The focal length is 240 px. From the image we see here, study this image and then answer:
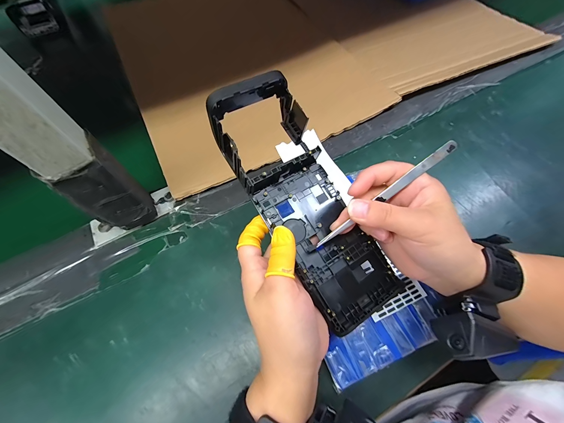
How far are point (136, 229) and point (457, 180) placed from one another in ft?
1.450

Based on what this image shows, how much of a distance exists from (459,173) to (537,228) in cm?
10.9

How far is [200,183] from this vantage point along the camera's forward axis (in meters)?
0.335

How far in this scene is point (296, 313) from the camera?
15.8 cm

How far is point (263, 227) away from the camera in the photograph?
8.51 inches

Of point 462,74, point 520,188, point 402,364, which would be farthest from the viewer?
point 462,74

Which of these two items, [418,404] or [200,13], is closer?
[418,404]

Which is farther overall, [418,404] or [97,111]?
[97,111]

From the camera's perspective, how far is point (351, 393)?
24.2 centimetres

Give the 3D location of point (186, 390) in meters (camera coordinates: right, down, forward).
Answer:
(-0.093, 0.174, 0.237)

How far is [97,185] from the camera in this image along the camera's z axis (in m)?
0.233

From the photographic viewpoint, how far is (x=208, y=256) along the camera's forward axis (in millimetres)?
300

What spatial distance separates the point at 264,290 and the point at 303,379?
0.061m

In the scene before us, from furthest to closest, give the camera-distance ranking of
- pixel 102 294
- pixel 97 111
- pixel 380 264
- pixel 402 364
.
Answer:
pixel 97 111 > pixel 102 294 > pixel 402 364 > pixel 380 264

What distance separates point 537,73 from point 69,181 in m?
0.739

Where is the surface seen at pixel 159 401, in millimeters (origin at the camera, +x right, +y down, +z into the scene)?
(-117, 182, 234)

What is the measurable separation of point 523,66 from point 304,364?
641mm

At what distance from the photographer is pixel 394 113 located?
15.82 inches

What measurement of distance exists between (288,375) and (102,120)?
853 mm

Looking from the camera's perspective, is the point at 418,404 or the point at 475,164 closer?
the point at 418,404

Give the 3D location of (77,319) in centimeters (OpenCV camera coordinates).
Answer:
(-22.7, 12.0, 27.2)

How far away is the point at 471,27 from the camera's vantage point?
49.7 centimetres

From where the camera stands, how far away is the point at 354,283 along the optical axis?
21.2 centimetres
